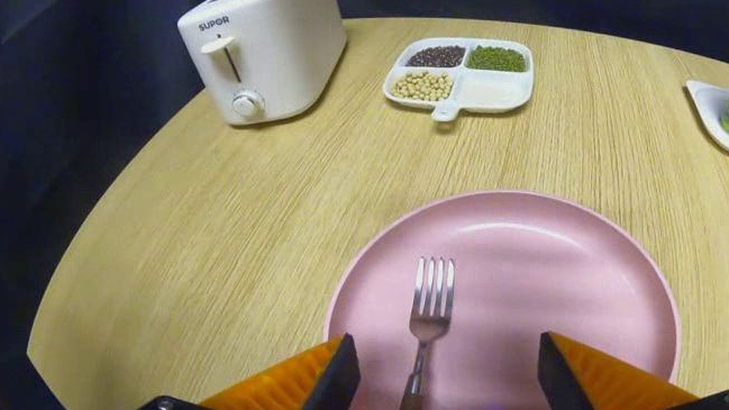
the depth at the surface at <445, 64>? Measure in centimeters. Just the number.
37.5
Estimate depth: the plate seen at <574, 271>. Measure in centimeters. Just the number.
19.9
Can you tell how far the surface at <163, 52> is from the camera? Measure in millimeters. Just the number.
695
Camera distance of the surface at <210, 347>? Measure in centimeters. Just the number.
23.0
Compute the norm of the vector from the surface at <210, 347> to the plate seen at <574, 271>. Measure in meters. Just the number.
0.255
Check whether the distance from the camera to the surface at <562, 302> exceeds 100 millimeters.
Yes
